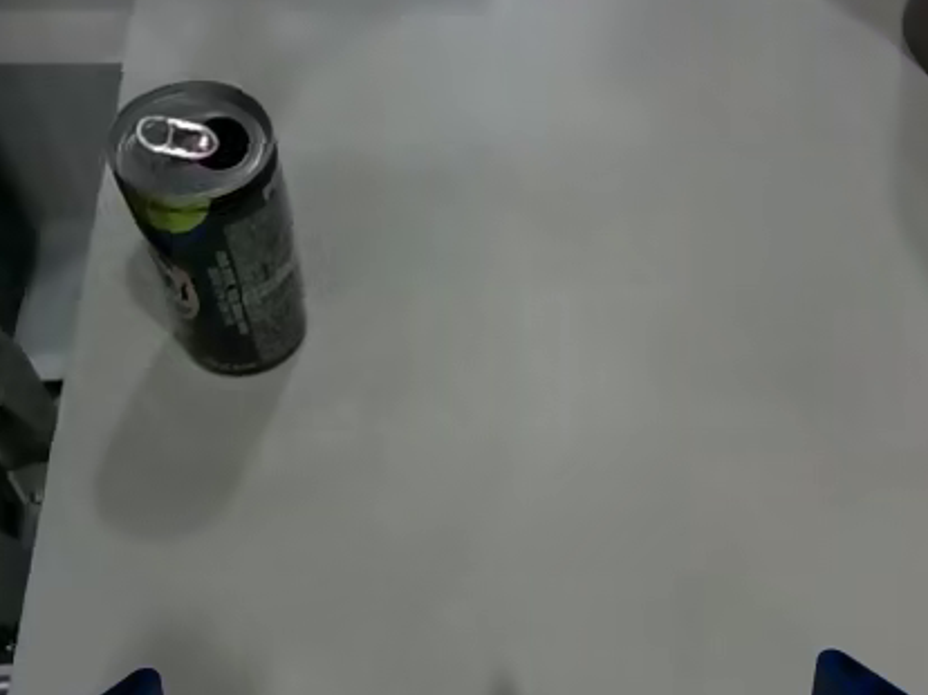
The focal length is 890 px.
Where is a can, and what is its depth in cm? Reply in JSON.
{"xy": [207, 184], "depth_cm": 26.8}
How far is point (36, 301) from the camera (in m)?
1.307
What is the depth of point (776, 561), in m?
0.336
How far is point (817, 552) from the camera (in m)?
0.339
